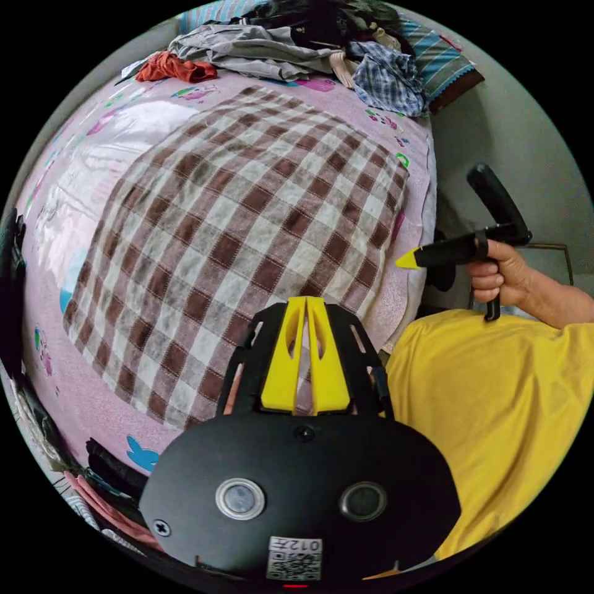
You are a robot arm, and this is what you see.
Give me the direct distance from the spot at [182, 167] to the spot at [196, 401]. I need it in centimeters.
32.4 centimeters
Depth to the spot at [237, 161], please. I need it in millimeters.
195 millimeters
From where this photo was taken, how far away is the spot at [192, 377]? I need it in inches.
7.4 inches
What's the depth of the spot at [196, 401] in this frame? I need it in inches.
7.3 inches
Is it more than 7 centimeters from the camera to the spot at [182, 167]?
Yes
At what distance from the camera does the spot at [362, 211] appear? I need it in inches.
9.3 inches
